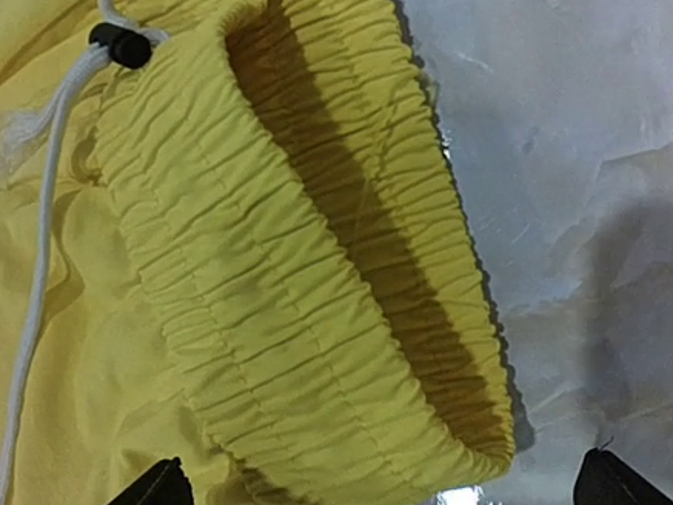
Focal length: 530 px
Query: Quick check: how far is the spot at [330, 279] from the spot at [117, 370]? (in mm) Roughly is fine. Digits only.
Result: 85
Query: Tell me the distance from the camera to the spot at [330, 279]. (in mm) Roughly is fine. Digits only.
Result: 100
Query: Estimate the true distance between the spot at [99, 28] and the spot at [193, 42]. (in mm) Roughly is fine. Digits only.
Result: 35
Query: Who is nearer to the camera, the spot at [99, 28] or the spot at [117, 370]?
Result: spot at [99, 28]
Query: From this vantage point, how far off is the spot at [193, 42]? (in mm) Roughly is fine. Digits only.
Result: 110
Query: Determine the distance from the spot at [633, 390] to the spot at [439, 220]. (in mm) Roughly is fine. Digits only.
Result: 62
Query: Please verify whether the lens is less than 70 mm from the spot at [439, 220].
Result: nope
Query: Where along the depth axis is the spot at [633, 390], counting from the camera? (in mm) Roughly is fine. Digits only.
Result: 107
